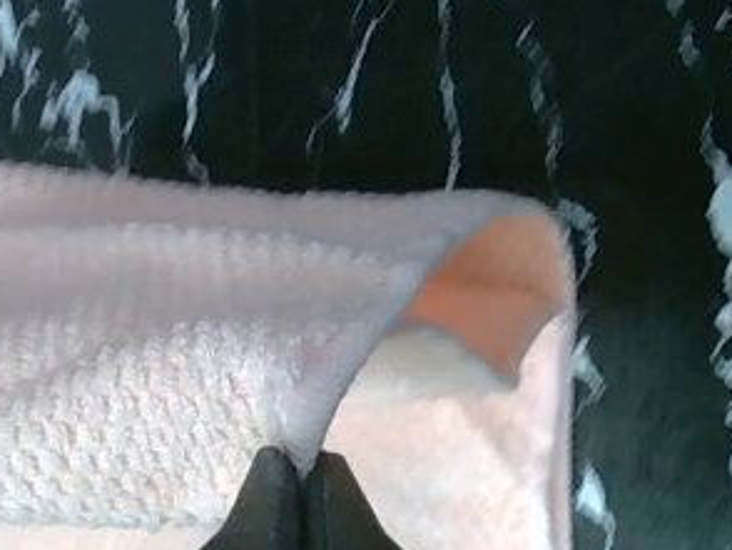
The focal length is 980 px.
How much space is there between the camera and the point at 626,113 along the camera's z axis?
22.9 cm

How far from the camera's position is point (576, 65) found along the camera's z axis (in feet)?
0.763

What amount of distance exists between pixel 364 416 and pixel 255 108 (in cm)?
9.0

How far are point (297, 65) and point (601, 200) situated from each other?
8.8cm

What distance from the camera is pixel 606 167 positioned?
232 millimetres

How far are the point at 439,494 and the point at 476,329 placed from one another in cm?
6.6

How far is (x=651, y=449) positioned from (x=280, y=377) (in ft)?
0.400

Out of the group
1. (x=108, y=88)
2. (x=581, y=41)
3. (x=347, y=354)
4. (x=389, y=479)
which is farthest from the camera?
(x=108, y=88)

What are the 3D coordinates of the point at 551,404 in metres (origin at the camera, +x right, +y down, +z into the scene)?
(0.045, 0.032, 0.238)

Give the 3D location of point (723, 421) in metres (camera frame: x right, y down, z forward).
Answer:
(0.082, 0.034, 0.226)

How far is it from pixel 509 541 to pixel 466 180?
92 millimetres

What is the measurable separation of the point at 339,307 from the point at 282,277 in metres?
0.015

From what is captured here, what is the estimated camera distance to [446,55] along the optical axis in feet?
0.807

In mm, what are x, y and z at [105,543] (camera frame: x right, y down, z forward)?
(-83, 86, 301)

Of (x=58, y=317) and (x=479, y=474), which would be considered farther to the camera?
(x=479, y=474)

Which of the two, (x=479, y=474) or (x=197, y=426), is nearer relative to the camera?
(x=197, y=426)

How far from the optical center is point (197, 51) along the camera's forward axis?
27.7cm

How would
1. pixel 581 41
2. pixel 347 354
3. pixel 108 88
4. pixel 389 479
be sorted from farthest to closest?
pixel 108 88 > pixel 389 479 > pixel 581 41 > pixel 347 354

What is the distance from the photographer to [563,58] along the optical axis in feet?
0.766

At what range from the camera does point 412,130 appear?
9.92 inches

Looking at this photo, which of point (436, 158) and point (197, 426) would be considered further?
point (436, 158)

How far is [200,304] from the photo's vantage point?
165mm

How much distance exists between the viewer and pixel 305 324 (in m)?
0.153
